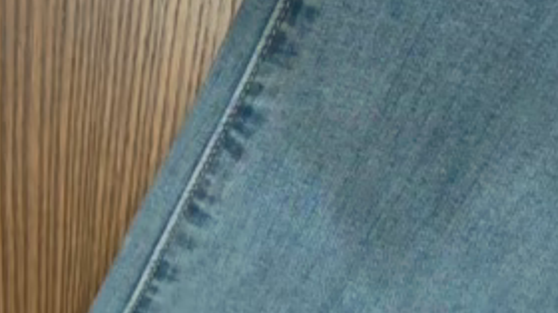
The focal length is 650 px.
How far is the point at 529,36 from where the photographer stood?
178 mm

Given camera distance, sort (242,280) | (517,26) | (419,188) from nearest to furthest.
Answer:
(517,26), (419,188), (242,280)

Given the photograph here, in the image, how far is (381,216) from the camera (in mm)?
205

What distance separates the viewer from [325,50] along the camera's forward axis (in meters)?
0.19

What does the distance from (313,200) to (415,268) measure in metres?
0.04

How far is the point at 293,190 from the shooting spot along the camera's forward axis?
208 millimetres

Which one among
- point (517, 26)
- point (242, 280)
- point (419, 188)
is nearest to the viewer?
point (517, 26)

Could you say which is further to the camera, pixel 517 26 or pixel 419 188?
pixel 419 188

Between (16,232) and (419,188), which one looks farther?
(16,232)

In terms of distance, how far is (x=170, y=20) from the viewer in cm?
19.7

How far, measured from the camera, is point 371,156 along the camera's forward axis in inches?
7.83

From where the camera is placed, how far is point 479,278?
0.21 meters

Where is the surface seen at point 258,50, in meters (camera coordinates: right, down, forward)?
(-0.006, -0.030, 0.194)

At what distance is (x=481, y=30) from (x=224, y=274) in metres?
0.12

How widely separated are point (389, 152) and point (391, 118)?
1.1 centimetres

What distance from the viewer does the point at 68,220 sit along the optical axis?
0.753 feet

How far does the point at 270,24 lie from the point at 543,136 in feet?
0.28

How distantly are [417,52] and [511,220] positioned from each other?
0.06 metres

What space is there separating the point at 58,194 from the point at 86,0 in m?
0.07

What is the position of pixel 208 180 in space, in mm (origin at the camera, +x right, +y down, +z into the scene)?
(-23, 8, 212)

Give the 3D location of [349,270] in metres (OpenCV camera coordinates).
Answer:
(0.024, 0.038, 0.215)

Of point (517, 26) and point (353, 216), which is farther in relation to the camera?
point (353, 216)

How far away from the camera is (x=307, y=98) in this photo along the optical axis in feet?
0.64
